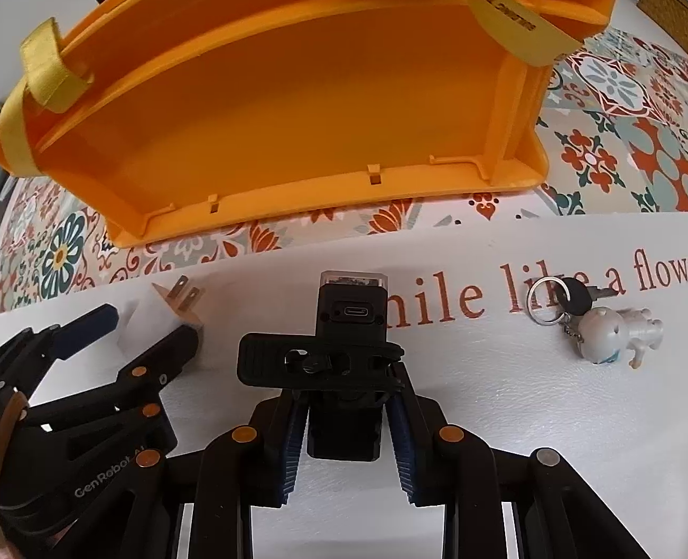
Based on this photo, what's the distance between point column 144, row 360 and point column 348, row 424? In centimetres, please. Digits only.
9.5
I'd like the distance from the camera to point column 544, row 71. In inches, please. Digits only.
3.7
